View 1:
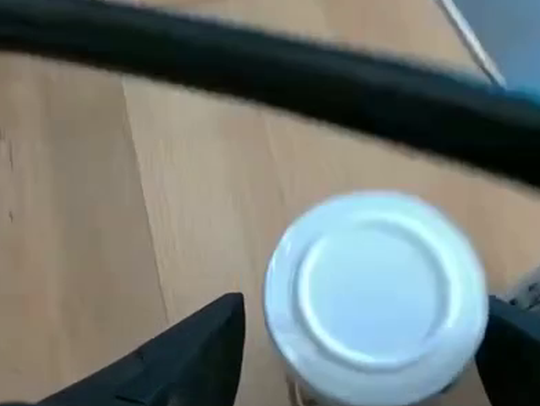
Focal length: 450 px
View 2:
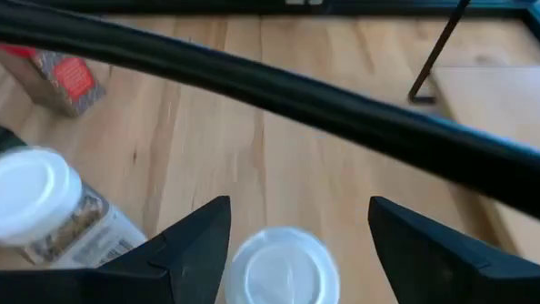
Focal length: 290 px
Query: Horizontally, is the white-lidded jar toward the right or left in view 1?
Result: Right
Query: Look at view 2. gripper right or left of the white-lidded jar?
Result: Right
